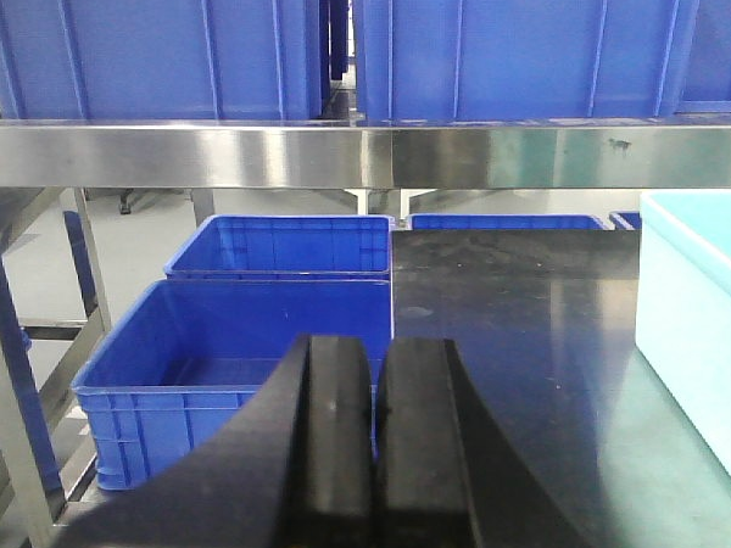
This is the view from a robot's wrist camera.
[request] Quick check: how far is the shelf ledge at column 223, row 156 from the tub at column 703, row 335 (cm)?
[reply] 41.4 cm
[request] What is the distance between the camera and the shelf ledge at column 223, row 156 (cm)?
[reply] 55.6 cm
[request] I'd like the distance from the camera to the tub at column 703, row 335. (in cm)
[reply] 31.5 cm
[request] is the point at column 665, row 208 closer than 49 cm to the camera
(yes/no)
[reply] Yes
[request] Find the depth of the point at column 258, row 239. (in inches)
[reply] 53.8 in
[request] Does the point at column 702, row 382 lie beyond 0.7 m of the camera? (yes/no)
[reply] No
